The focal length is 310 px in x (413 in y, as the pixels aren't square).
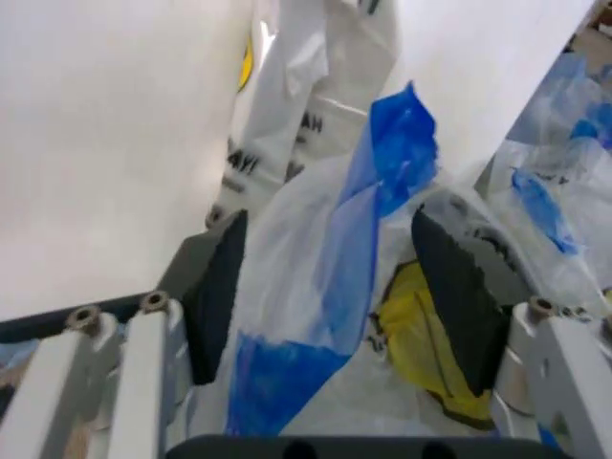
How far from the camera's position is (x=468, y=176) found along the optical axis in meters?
0.68

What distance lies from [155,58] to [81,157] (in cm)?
12.0

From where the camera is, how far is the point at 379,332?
248 millimetres

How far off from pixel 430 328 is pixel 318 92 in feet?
0.84

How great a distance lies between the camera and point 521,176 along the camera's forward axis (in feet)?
2.00

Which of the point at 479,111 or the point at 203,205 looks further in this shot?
the point at 479,111

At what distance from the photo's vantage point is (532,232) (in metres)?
0.54

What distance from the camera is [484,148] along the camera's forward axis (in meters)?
0.64

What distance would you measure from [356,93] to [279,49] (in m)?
0.14

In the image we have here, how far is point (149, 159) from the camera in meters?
0.37

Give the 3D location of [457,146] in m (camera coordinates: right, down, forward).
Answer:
(0.293, -0.119, 0.594)

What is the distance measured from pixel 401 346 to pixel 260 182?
20.9 cm

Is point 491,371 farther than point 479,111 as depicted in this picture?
No

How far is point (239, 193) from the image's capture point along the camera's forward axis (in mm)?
349

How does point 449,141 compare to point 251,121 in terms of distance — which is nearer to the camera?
point 251,121

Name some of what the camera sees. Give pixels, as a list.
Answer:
- garbage bag (326, 315)

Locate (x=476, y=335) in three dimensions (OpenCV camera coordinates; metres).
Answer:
(0.055, 0.026, 0.100)

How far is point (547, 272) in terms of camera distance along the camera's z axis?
524 mm
